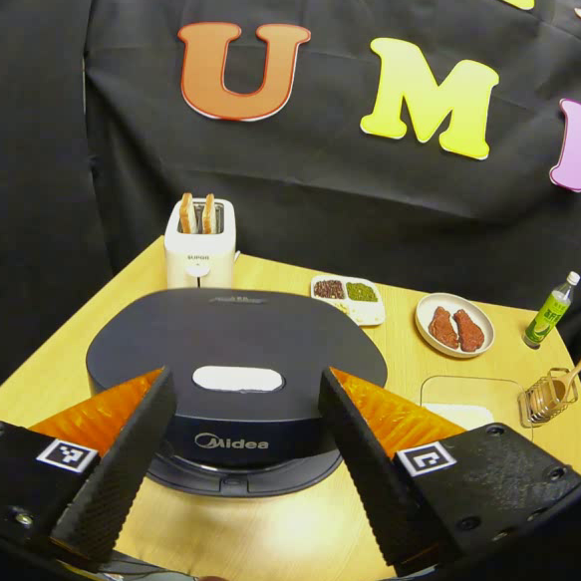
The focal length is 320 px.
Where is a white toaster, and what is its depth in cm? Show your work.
Location: (200, 243)
Edges: (164, 244), (235, 242)
Size in pixels = √((235 - 164)² + (244 - 242)²) = 71 px
Real size ≈ 11.1 cm
Distance = focal length × real size / size in pixels = 320 × 11.1 / 71 = 50.0 cm
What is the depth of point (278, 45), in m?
0.586
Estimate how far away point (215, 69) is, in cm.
63.3
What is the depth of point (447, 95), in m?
0.562
